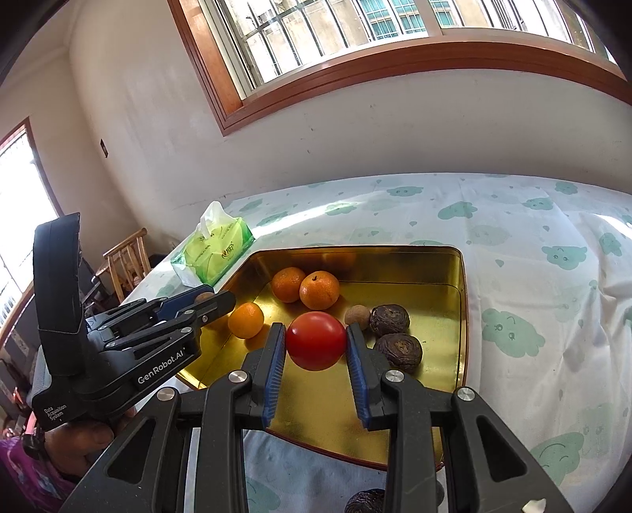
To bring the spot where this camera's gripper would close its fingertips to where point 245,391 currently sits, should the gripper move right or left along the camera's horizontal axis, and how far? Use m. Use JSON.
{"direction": "left", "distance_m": 0.025}

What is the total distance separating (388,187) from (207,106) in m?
0.767

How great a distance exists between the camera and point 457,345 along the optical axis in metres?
0.168

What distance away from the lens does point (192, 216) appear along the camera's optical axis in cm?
130.3

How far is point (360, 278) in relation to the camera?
257 mm

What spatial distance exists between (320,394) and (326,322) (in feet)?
0.330

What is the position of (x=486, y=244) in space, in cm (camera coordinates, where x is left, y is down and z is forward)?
(-20.4, -2.9, 23.7)

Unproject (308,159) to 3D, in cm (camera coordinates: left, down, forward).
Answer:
(2.1, -33.1, 68.7)

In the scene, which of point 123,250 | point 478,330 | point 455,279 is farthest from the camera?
point 123,250

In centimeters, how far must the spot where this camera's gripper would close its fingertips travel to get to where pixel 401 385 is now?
6.4

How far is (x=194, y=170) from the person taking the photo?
3.291ft

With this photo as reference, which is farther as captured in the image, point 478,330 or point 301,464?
point 478,330

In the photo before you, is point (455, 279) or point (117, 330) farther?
point (455, 279)

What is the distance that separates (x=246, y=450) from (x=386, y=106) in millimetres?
662

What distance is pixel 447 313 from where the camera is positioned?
194 mm

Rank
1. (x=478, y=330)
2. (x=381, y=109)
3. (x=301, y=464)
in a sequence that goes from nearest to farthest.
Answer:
(x=301, y=464)
(x=478, y=330)
(x=381, y=109)

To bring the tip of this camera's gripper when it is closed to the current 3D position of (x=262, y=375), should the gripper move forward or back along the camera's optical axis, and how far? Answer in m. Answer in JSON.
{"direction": "back", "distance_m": 0.050}

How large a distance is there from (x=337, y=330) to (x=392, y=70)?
22.53 inches

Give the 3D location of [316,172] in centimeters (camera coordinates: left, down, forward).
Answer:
(-0.3, -29.5, 70.8)

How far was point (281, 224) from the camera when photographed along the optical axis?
458 mm

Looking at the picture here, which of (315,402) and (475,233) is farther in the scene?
(475,233)

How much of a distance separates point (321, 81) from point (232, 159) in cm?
48.6

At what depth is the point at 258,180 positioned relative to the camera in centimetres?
84.9

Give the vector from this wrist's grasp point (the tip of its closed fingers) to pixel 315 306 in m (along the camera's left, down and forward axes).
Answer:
(0.001, 0.002, 0.114)

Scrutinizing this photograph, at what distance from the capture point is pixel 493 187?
32.4cm

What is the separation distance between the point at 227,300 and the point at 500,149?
1.980 ft

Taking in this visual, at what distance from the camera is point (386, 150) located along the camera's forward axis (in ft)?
1.804
